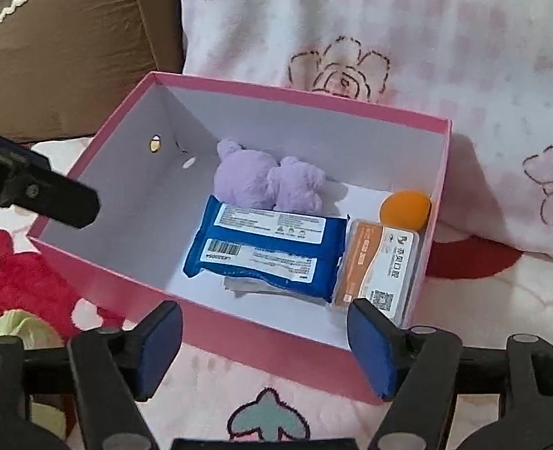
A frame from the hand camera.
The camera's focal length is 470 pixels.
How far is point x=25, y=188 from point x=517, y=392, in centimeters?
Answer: About 15.9 centimeters
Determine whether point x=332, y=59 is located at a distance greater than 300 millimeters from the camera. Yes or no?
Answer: Yes
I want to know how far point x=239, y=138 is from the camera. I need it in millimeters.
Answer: About 459 millimeters
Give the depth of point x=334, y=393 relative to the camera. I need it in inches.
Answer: About 13.1 inches
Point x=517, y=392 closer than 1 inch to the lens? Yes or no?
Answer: No
